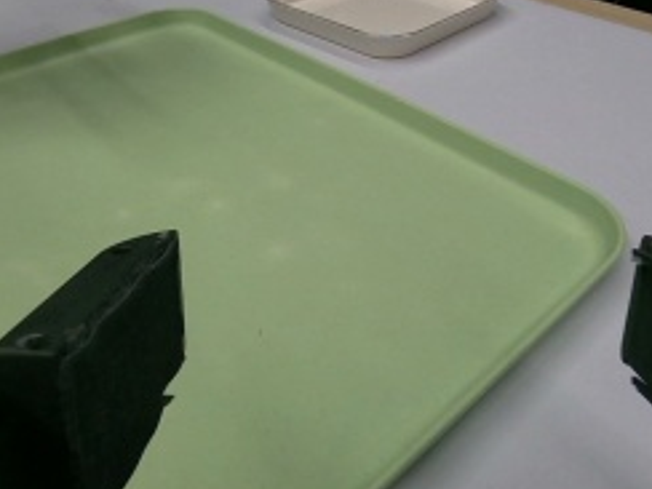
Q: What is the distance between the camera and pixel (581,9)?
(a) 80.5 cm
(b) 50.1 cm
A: b
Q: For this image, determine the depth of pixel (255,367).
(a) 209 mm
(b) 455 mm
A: a
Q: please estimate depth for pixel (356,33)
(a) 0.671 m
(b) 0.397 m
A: b
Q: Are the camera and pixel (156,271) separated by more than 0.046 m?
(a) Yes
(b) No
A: a
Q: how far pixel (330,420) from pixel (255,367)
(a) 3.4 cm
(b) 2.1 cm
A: a
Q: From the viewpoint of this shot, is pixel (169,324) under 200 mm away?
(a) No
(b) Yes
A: b
